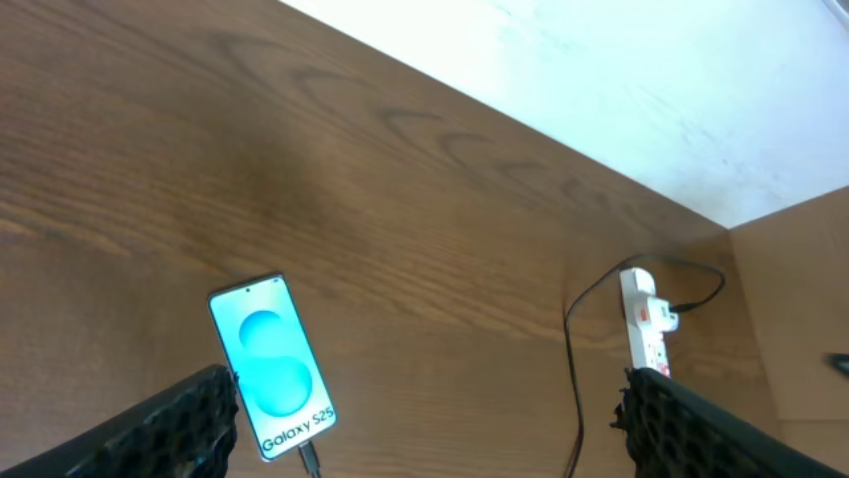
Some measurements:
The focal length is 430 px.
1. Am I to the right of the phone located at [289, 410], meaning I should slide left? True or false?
true
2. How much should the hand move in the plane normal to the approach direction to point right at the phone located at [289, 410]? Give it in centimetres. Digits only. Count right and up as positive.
-11.9, -22.2
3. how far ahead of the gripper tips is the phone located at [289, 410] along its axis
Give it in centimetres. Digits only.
19.5
